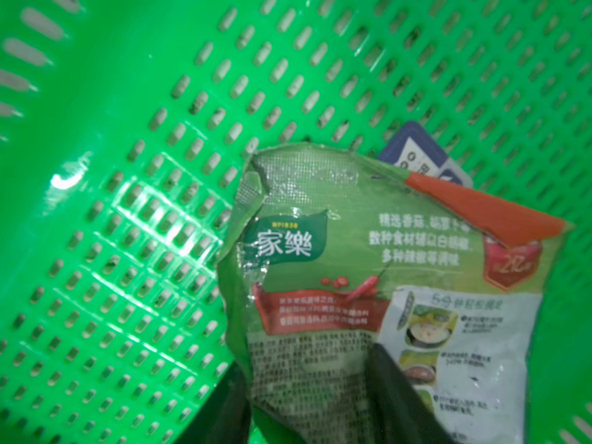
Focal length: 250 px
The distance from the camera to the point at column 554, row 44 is 7.8 centimeters.
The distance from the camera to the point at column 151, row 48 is 7.5 centimeters.
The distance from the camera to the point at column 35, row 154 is 7.9 centimeters.
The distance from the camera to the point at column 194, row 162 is 8.3 centimeters.
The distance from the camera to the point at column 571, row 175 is 8.6 centimeters.
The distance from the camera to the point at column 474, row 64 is 7.8 centimeters.
